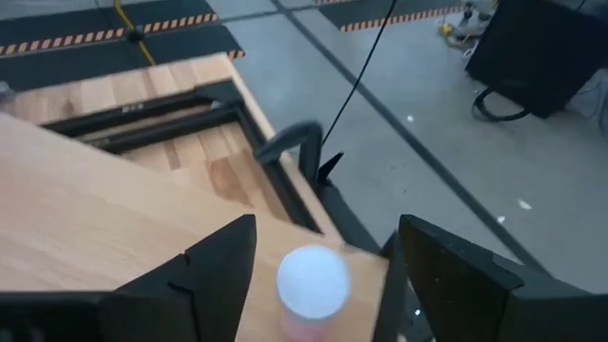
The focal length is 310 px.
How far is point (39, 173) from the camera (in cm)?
20.3
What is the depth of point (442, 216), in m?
1.354
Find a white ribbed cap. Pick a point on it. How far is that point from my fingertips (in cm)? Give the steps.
Where the fingertips would meet: pixel (331, 224), depth ≈ 10.9 cm
White ribbed cap: pixel (313, 276), depth ≈ 11.0 cm
Forward = object depth - fingertip depth = 11.0 - 10.9 = 0.1 cm
Right of the fingertips ≈ -0.6 cm
Down from the fingertips ≈ 1.9 cm
Straight-line distance = √(forward² + right² + down²) = √(0.1² + (-0.6)² + 1.9²) = 2.0 cm
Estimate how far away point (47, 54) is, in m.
1.859
